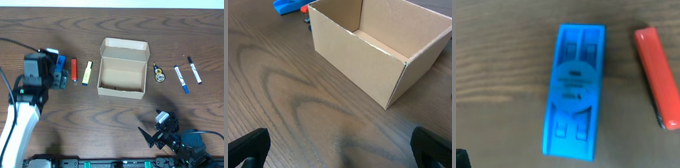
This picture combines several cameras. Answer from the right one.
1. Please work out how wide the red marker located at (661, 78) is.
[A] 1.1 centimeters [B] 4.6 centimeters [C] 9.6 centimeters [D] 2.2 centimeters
[D]
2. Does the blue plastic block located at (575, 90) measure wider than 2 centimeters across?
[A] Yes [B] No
[A]
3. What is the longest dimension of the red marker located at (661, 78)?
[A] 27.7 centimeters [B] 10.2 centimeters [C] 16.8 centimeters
[B]
